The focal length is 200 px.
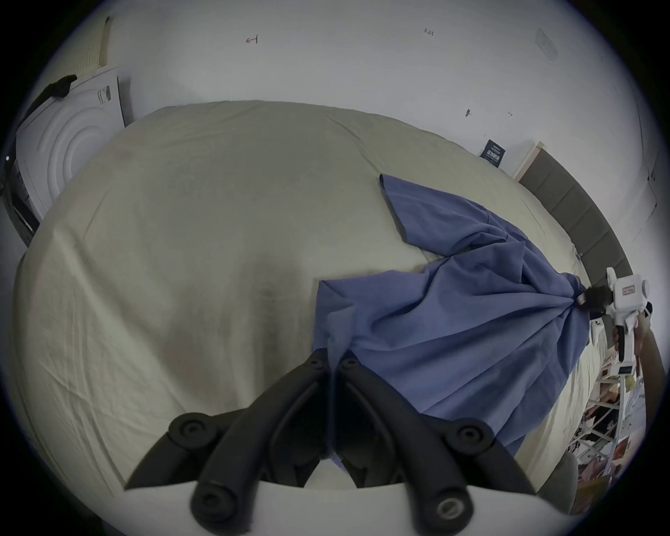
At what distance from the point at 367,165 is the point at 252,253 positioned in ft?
0.79

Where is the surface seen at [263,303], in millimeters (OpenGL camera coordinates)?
(-54, -26, -141)

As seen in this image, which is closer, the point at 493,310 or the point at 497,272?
the point at 493,310

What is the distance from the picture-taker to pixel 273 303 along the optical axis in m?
0.14

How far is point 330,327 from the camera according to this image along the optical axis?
0.406ft

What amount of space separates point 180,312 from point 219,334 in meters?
0.04

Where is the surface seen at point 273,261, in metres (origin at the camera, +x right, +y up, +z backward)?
(-0.053, 0.006, -0.162)

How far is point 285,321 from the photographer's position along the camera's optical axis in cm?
13.8

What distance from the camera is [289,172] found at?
0.24 m

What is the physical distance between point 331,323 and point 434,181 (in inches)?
13.57

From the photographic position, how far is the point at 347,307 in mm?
136

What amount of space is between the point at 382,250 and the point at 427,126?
891 mm

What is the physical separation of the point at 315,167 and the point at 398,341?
24.3cm

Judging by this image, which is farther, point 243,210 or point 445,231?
point 445,231

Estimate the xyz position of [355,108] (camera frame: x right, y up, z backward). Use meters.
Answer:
(0.079, 0.649, -0.629)

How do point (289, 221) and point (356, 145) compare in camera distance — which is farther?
point (356, 145)

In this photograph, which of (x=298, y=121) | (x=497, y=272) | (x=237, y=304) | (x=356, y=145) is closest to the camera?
(x=237, y=304)

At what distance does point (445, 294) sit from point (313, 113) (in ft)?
1.82

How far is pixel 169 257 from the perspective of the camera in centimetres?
13.9

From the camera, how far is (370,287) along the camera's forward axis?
153 mm

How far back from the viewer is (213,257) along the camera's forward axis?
0.494ft

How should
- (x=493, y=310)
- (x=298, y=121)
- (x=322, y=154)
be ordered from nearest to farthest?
1. (x=493, y=310)
2. (x=322, y=154)
3. (x=298, y=121)

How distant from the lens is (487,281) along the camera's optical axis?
0.586 ft
